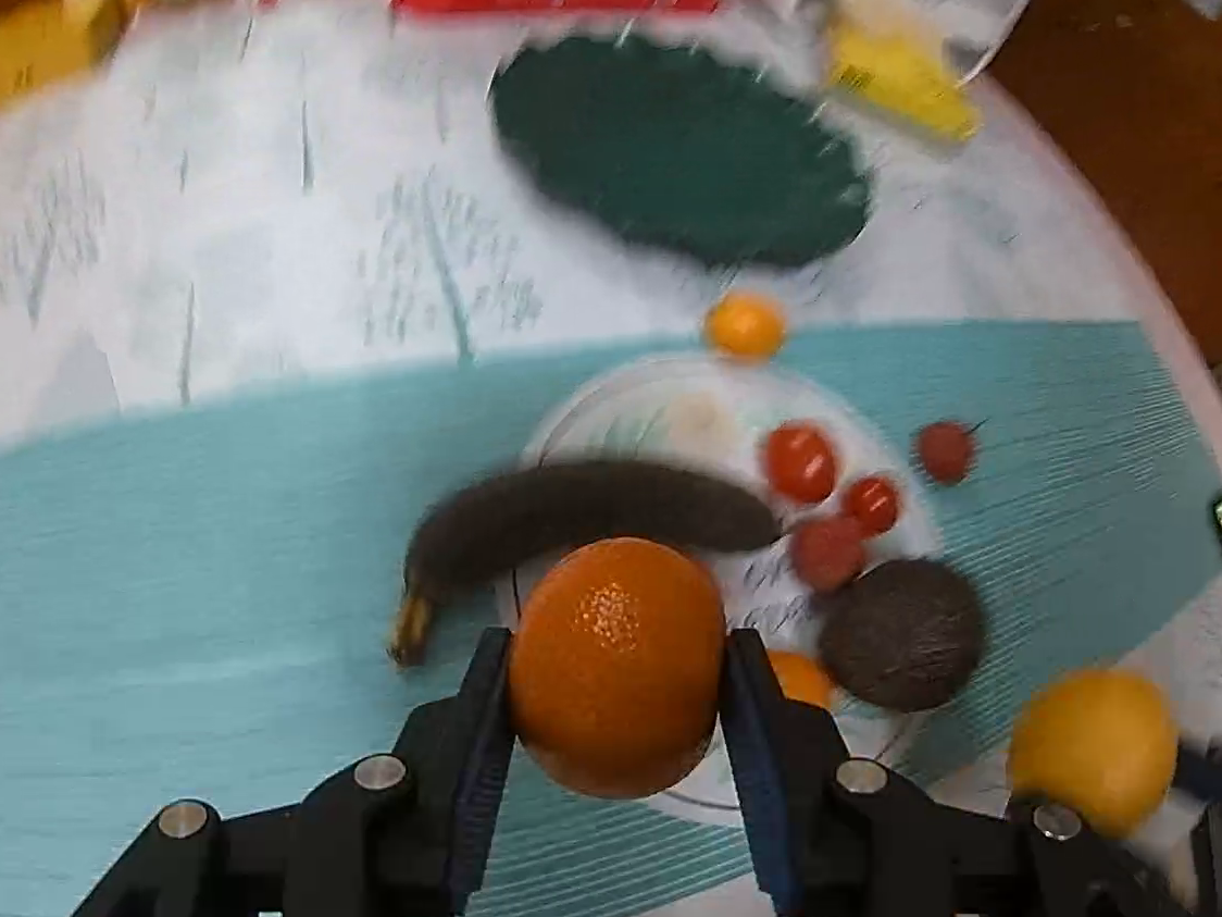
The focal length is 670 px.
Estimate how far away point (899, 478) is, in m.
0.30
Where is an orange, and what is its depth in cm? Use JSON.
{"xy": [615, 654], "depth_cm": 10.1}
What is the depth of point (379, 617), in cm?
22.5
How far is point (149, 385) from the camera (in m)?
0.24
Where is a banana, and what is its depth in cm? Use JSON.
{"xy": [556, 506], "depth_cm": 22.7}
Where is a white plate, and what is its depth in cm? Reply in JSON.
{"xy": [688, 408], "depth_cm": 29.4}
